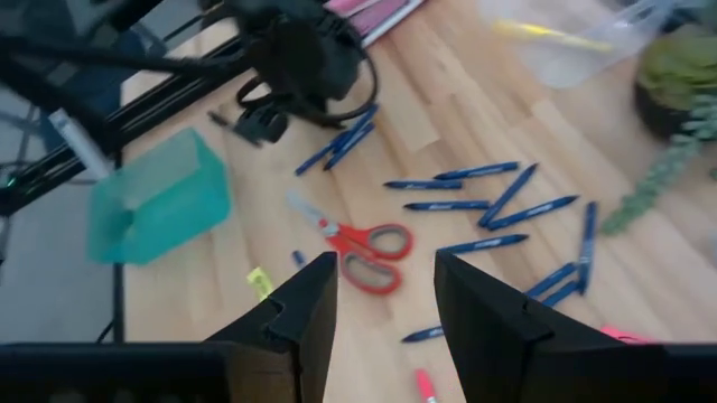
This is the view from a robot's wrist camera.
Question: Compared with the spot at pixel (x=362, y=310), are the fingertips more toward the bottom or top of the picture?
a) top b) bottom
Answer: a)

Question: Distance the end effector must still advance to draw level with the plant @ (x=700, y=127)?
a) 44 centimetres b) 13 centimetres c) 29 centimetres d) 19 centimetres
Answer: d)

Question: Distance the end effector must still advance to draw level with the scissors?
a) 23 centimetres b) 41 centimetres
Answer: a)

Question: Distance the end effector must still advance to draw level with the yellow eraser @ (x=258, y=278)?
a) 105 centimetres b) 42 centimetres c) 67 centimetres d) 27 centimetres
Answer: d)

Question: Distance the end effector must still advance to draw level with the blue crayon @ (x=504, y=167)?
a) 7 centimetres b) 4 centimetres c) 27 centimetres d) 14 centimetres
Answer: c)

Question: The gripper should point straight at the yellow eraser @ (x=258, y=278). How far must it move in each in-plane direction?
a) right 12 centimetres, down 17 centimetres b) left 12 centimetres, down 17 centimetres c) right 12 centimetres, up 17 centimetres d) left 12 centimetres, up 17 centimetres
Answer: b)

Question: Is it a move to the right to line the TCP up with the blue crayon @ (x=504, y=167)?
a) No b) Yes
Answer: b)

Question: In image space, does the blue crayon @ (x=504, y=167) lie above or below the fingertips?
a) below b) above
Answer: b)

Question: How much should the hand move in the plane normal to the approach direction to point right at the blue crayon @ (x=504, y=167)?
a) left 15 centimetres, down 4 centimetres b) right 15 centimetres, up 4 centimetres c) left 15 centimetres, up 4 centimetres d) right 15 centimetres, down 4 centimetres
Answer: d)

